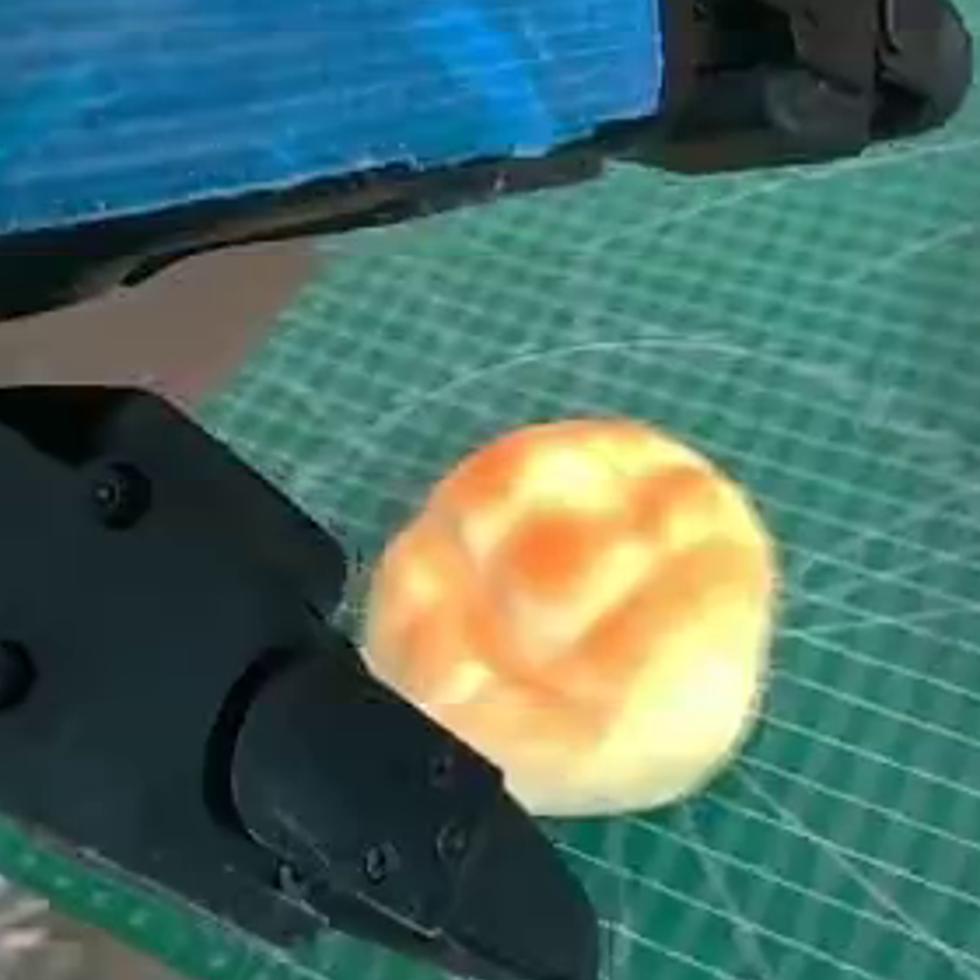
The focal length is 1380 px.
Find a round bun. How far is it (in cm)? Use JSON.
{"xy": [575, 593], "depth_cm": 24.0}
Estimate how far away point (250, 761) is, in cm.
8.7
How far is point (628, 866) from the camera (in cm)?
25.2
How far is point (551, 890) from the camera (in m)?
0.11
